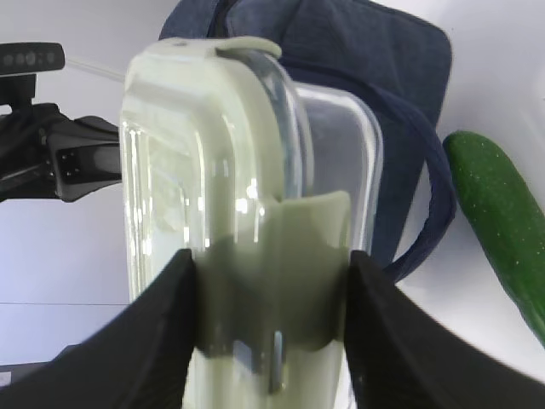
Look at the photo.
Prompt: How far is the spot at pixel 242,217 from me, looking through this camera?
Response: From where the picture was taken, the spot at pixel 242,217 is about 9.5 centimeters away.

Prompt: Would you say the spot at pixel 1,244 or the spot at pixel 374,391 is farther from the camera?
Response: Between the spot at pixel 1,244 and the spot at pixel 374,391, the object deeper in the scene is the spot at pixel 1,244.

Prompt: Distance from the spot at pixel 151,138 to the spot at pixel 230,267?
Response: The distance of the spot at pixel 230,267 from the spot at pixel 151,138 is about 5.7 centimeters.

